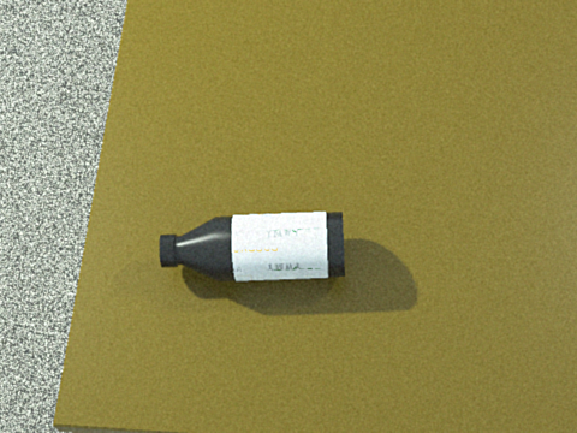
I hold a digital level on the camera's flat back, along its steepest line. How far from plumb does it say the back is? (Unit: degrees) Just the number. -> 67
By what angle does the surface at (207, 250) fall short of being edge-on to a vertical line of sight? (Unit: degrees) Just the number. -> 55
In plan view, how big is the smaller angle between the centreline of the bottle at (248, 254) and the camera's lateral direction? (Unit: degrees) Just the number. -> 1
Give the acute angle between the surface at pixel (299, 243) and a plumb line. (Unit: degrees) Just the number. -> 73
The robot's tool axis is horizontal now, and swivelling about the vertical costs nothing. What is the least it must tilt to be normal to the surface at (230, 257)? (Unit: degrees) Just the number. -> 52
